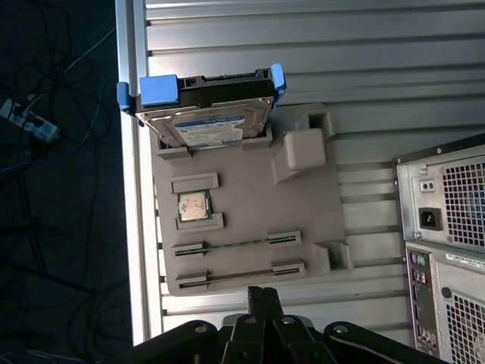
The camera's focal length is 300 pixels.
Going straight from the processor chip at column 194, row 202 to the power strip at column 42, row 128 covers 1.096 metres.
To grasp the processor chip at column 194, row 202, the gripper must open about 0.033 metres.
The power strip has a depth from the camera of 1.143 metres.
